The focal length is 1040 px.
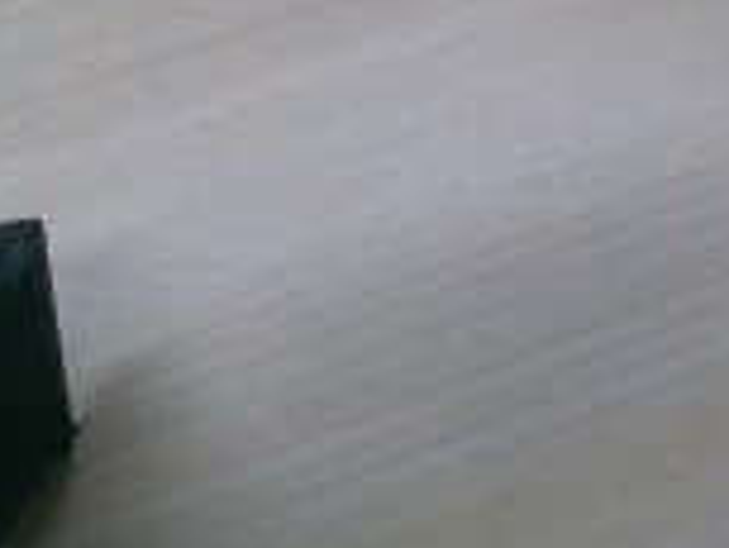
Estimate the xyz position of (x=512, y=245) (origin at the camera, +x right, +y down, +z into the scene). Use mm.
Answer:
(16, -3, 109)

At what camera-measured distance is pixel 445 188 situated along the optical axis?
0.367 feet

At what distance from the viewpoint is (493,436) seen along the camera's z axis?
0.332 feet

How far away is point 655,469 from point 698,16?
54mm

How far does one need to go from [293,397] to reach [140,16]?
0.051 m

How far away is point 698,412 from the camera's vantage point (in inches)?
3.94

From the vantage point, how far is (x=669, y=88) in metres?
0.114

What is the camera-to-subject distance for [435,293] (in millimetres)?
107

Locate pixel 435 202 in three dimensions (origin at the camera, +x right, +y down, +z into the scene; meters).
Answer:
(0.008, -0.008, 0.111)

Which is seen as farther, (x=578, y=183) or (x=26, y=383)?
(x=578, y=183)

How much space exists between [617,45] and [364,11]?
1.18 inches

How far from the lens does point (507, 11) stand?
0.394 feet

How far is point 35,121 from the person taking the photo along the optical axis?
0.119 metres

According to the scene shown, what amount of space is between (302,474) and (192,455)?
1.1cm

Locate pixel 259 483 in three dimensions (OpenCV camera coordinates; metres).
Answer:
(-0.010, 0.020, 0.101)

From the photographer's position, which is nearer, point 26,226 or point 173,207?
point 26,226

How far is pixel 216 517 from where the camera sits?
10.1 cm

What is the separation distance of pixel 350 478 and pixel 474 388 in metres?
0.015

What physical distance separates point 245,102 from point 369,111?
0.046ft

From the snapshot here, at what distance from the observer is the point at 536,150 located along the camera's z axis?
11.3cm
